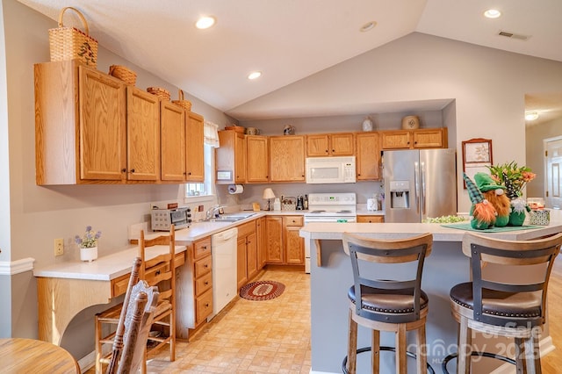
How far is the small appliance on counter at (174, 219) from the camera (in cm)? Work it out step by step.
Opposite edges: (150, 220), (191, 218)
Physical size ≈ 39.3 cm
Size in the image = √((191 - 150)² + (220 - 218)²) = 41 px
Focal length ≈ 330 px
Distance = focal length × physical size / size in the image = 330 × 39.3 / 41 = 316.3 cm
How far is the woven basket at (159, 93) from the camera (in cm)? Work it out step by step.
Opposite edges: (147, 87), (170, 99)
Physical size ≈ 23.4 cm
Size in the image = √((170 - 147)² + (99 - 87)²) = 26 px
Distance = focal length × physical size / size in the image = 330 × 23.4 / 26 = 297.0 cm
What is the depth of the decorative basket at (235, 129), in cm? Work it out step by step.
Opposite edges: (224, 127), (245, 132)
Physical size ≈ 32.7 cm
Size in the image = √((245 - 224)² + (132 - 127)²) = 22 px
Distance = focal length × physical size / size in the image = 330 × 32.7 / 22 = 490.5 cm
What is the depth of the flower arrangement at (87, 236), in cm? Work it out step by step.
Opposite edges: (74, 236), (100, 236)
Physical size ≈ 18.4 cm
Size in the image = 100 - 74 = 26 px
Distance = focal length × physical size / size in the image = 330 × 18.4 / 26 = 233.5 cm
